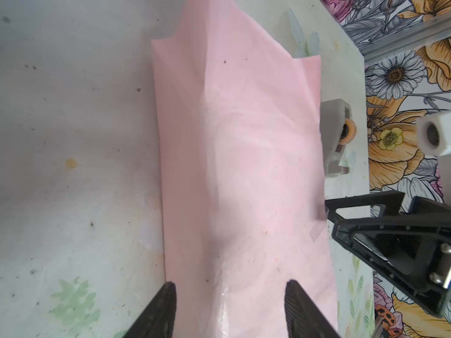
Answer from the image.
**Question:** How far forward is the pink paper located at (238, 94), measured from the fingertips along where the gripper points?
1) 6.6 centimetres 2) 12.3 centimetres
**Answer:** 1

